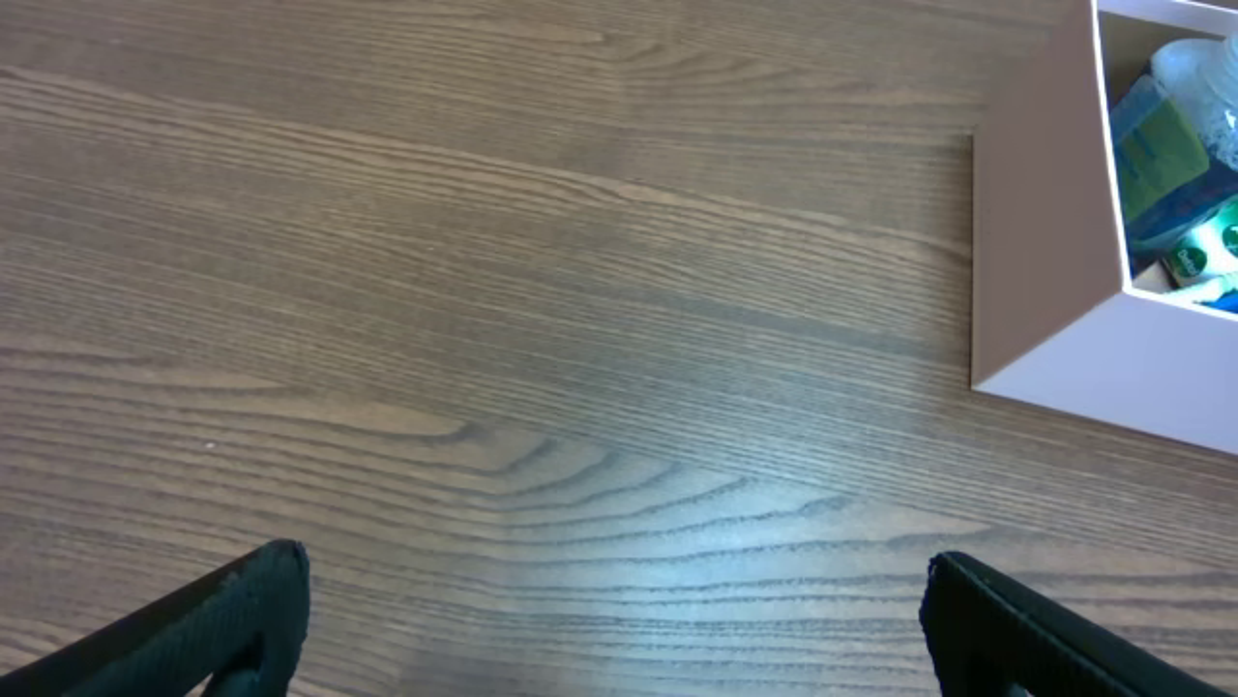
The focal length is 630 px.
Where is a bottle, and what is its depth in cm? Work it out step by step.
Pixel: (1175, 115)
Edges: (1174, 43), (1174, 246)
Span in the image = 246 - 43 = 203 px
True span ~ 9.7 cm
Depth = focal length * true span / span in the image = 630 * 9.7 / 203 = 30.1 cm
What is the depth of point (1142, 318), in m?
0.239
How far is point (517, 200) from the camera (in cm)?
35.9
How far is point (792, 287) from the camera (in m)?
0.344
